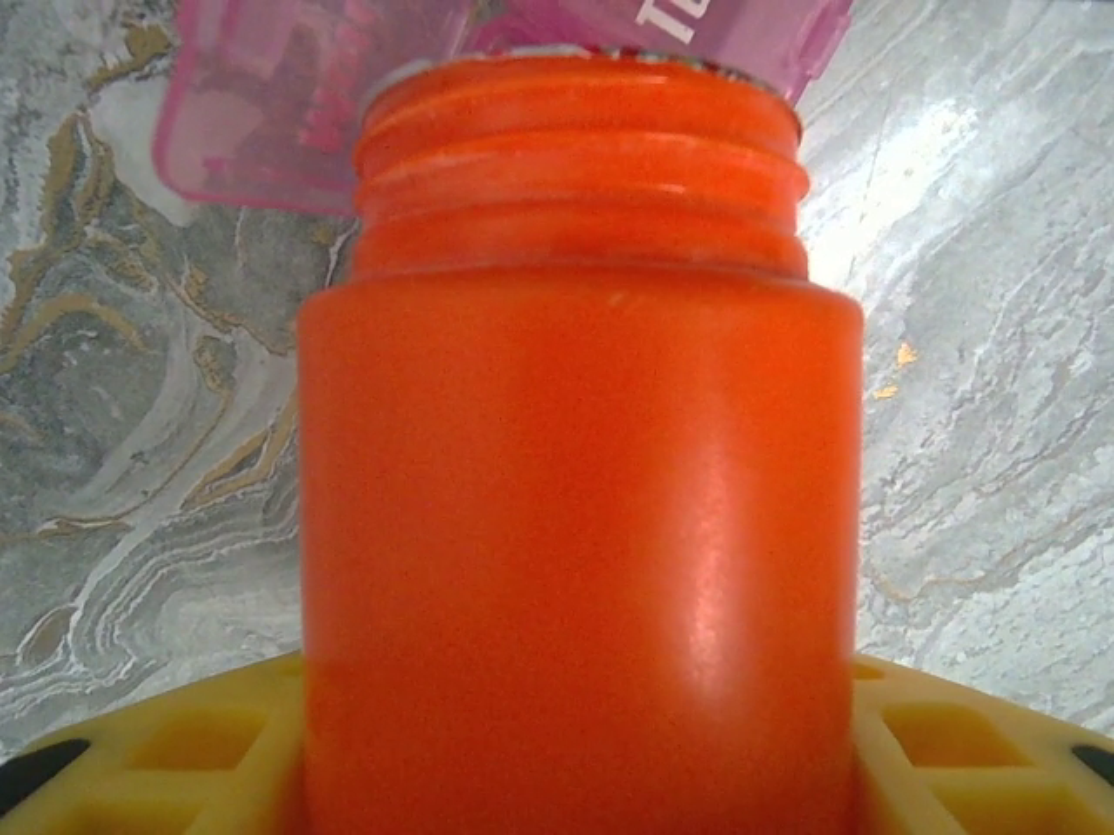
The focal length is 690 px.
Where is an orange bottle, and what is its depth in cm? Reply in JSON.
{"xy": [582, 369], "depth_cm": 5.2}
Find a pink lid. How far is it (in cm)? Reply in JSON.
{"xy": [275, 77], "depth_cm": 9.6}
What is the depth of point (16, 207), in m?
0.098
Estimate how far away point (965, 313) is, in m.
0.126
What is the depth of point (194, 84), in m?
0.095
